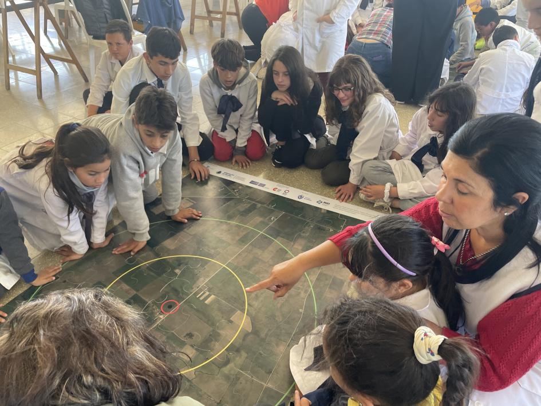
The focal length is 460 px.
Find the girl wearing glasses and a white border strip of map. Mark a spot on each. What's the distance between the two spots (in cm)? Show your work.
Girl wearing glasses: pixel (355, 125), depth ~ 218.0 cm
White border strip of map: pixel (295, 193), depth ~ 221.0 cm
Difference across the image ~ 42.7 cm
Depth difference = 221.0 - 218.0 = 3.0 cm
Straight-line distance = sqrt(difference across the image**2 + depth difference**2) = sqrt(42.7**2 + 3.0**2) = 42.8 cm
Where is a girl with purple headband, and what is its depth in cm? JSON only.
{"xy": [389, 278], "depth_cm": 122.6}
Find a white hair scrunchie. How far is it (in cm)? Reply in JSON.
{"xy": [426, 345], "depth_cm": 94.0}
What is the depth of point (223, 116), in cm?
247.3
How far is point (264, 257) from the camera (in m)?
1.797
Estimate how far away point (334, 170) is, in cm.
230.1
